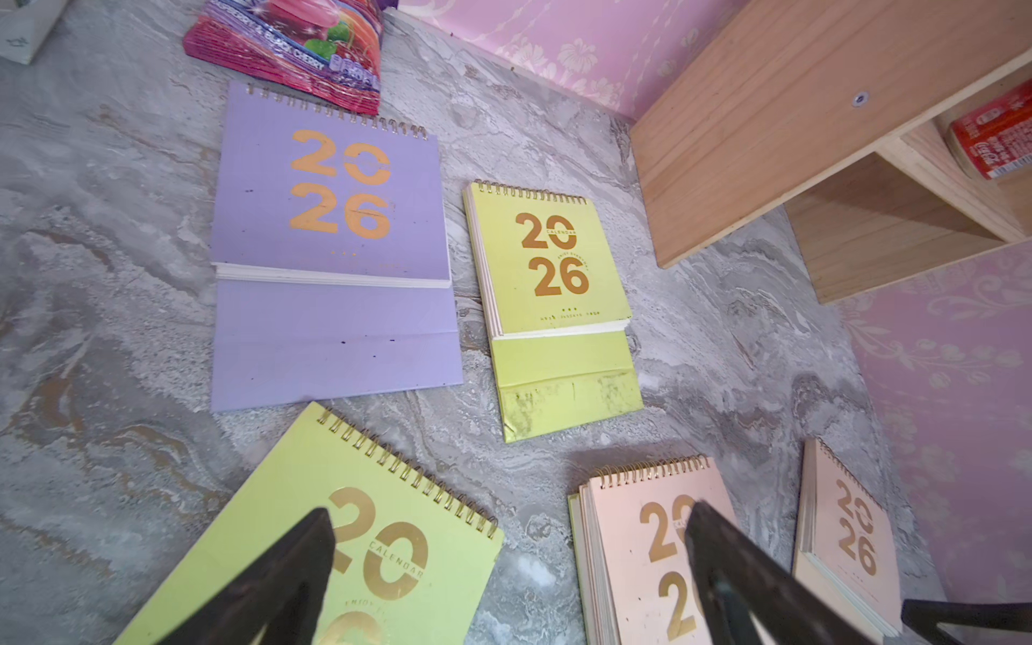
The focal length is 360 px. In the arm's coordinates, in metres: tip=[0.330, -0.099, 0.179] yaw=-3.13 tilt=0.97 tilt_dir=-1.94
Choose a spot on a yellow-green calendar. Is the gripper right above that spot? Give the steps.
Yellow-green calendar: pixel (417, 545)
Spot straight below the gripper: (394, 499)
Gap right in the image ≈ 0.016 m
Gap up in the image ≈ -0.023 m
Image right, in the arm's axes = (cos(yaw), sin(yaw)) = (cos(-3.13), sin(-3.13)) = (-1.000, -0.012)
Image up, in the arm's axes = (-sin(yaw), cos(yaw)) = (0.012, -1.000)
Move = gap right × image right + gap up × image up = 0.016 × (-1.000, -0.012) + (-0.023) × (0.012, -1.000) = (-0.016, 0.023) m
New position = tip + move = (0.330, -0.099) + (-0.016, 0.023) = (0.314, -0.076) m
Length of the move = √((-0.016)² + 0.023²) = 0.028 m
Lined up (within 0.02 m)? 0.028 ≥ 0.02, so no
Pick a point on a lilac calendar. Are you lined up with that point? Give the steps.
Lilac calendar: pixel (328, 200)
Spot straight below the gripper: (394, 499)
Gap right in the image ≈ -0.070 m
Gap up in the image ≈ 0.185 m
Image right, in the arm's axes = (cos(yaw), sin(yaw)) = (cos(-3.13), sin(-3.13)) = (-1.000, -0.012)
Image up, in the arm's axes = (-sin(yaw), cos(yaw)) = (0.012, -1.000)
Move = gap right × image right + gap up × image up = -0.070 × (-1.000, -0.012) + 0.185 × (0.012, -1.000) = (0.072, -0.184) m
New position = tip + move = (0.330, -0.099) + (0.072, -0.184) = (0.402, -0.283) m
Length of the move = √(0.072² + (-0.184)²) = 0.198 m
Lined up (within 0.02 m)? 0.198 ≥ 0.02, so no
